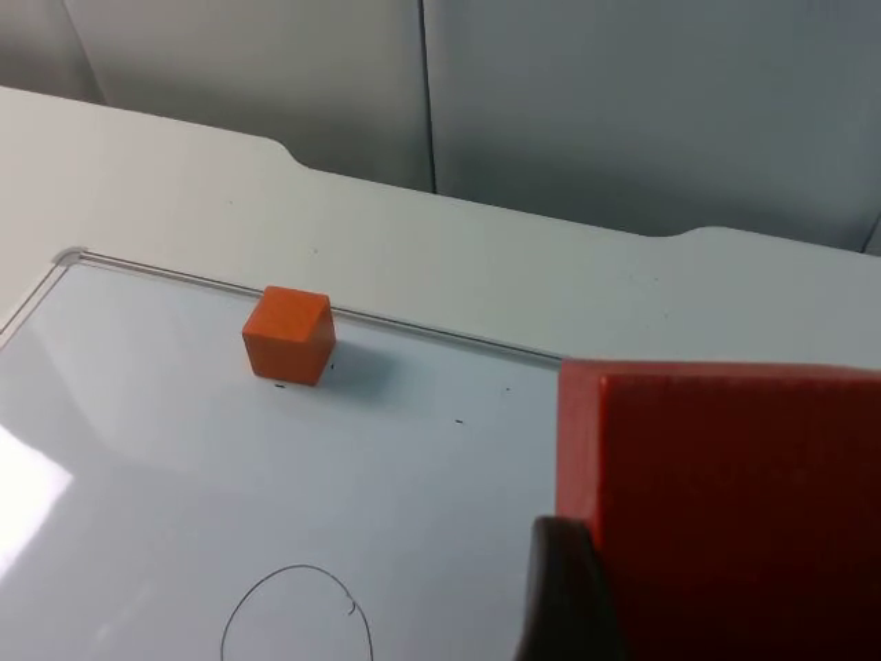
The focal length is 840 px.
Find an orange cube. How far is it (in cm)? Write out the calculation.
Location: (289, 336)
Endpoints: (281, 380), (297, 289)
Apparent span = √((297 − 281)² + (380 − 289)²) = 92 px
Physical span ≈ 6.9 cm
Depth = focal length × physical span ÷ apparent span = 840 × 6.9 ÷ 92 = 63.0 cm
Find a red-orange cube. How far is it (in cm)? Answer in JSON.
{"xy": [722, 501], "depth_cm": 10.3}
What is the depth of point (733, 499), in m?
0.103
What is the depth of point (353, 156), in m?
0.873
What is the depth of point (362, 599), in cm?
52.4
